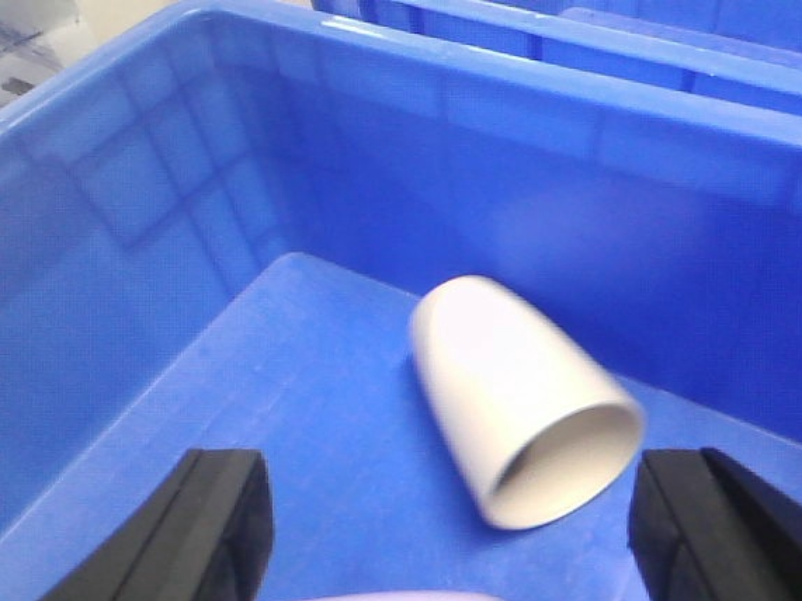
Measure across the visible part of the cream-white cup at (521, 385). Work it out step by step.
Real size ≈ 11.7 cm
Edges: (466, 277), (582, 503)
Apparent size = √((582 - 466)² + (503 - 277)²) = 254 px
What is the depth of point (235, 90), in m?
0.338
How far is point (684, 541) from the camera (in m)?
0.093
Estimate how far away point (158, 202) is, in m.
0.329
